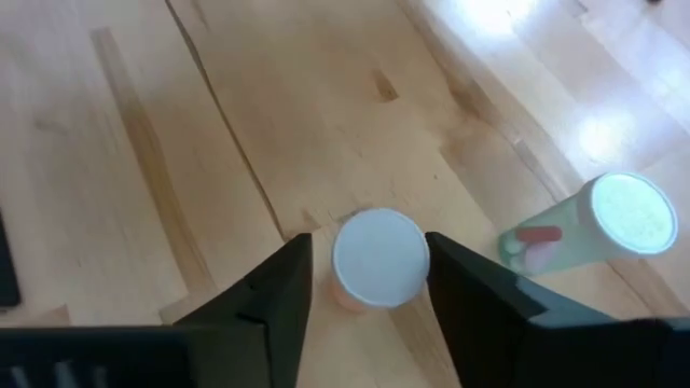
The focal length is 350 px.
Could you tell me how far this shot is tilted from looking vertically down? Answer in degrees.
Roughly 21°
